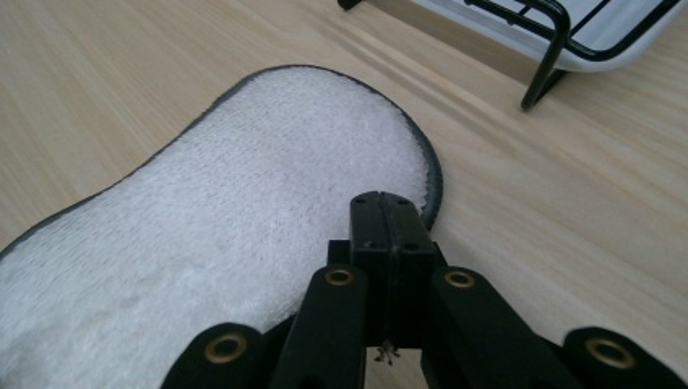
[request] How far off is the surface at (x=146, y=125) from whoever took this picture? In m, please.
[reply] 0.164 meters.
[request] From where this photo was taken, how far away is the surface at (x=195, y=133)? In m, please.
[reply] It's roughly 0.155 meters from the lens.
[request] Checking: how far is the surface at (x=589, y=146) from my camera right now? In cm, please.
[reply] The camera is 13.2 centimeters from the surface at (x=589, y=146).
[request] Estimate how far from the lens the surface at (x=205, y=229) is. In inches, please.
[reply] It's about 5.2 inches away.
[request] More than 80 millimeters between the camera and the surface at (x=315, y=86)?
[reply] Yes.
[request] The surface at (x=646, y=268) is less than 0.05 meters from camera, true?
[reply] No.
